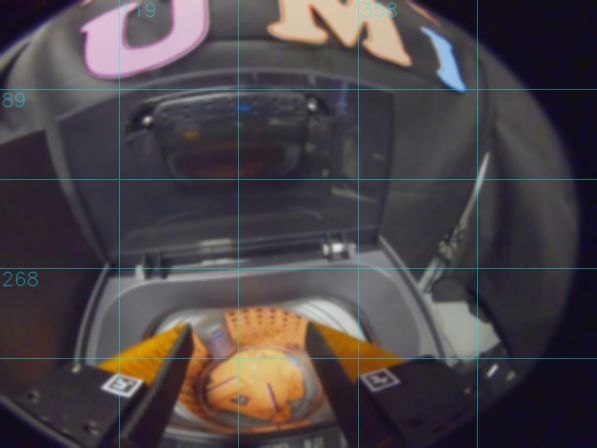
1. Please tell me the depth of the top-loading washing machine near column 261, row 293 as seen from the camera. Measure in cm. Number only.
26.6
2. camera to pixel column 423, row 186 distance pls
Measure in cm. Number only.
56.4
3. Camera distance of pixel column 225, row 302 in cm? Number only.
25.5
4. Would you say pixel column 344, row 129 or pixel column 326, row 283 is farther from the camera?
pixel column 326, row 283
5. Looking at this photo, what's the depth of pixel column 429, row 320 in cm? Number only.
19.5
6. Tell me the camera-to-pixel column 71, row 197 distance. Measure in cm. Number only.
14.2
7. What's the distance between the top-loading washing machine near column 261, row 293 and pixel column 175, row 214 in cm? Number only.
14.9
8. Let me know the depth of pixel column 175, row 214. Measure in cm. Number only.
20.8
